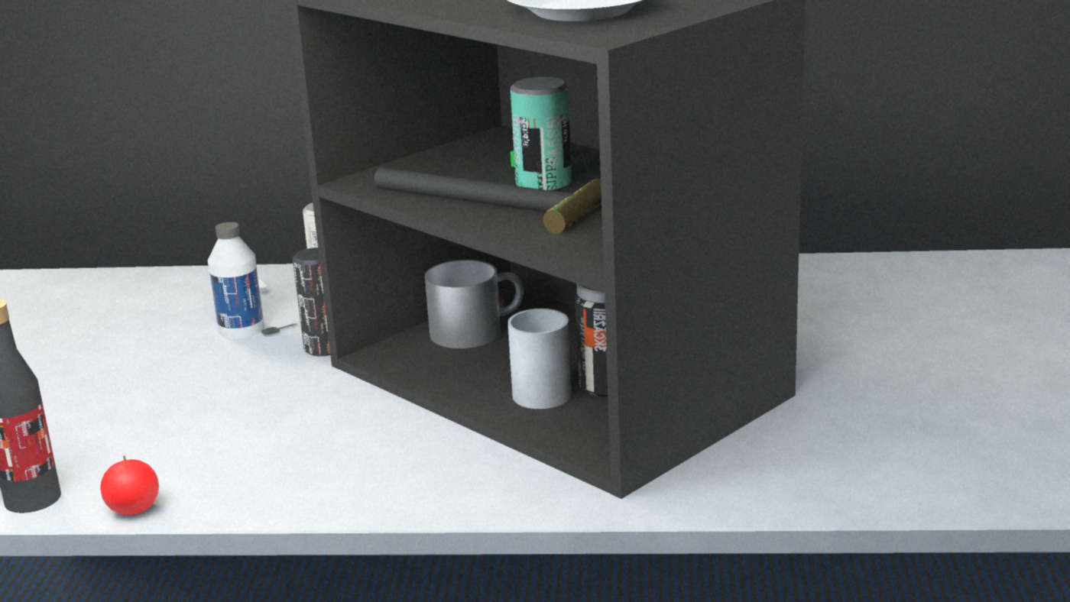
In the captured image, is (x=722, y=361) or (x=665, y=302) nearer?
(x=665, y=302)

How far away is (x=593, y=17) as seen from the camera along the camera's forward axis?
1.457m

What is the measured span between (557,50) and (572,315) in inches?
23.84

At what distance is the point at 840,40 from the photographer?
7.249 ft

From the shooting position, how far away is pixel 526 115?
1656 millimetres

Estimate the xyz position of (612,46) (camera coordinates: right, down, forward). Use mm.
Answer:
(72, -235, 1355)

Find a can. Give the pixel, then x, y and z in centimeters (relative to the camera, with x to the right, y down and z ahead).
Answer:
(541, 133), at (0.7, -19.0, 166.0)

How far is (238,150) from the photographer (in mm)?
2346

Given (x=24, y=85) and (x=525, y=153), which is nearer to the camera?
(x=525, y=153)

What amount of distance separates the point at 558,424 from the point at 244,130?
926mm

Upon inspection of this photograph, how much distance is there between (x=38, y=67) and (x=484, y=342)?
3.104 ft

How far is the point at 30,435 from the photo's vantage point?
154.0 cm

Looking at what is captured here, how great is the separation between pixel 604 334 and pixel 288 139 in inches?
33.81

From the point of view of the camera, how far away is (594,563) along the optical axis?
2.546 m

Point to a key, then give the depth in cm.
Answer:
(275, 330), 196.9 cm

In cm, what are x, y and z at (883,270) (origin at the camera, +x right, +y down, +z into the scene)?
(49.1, -4.3, 206.2)

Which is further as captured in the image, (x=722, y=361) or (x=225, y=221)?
(x=225, y=221)

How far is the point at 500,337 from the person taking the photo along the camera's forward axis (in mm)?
1886

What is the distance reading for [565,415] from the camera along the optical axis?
1681mm
